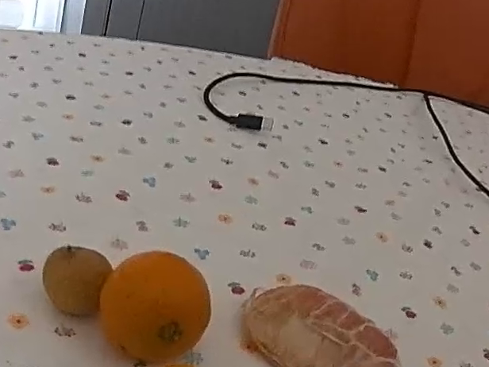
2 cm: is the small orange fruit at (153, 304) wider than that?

yes

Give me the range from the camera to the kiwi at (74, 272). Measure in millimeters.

215 mm

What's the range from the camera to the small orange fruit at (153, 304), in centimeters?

19.6 cm

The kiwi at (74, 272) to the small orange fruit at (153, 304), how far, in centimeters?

3.7 cm

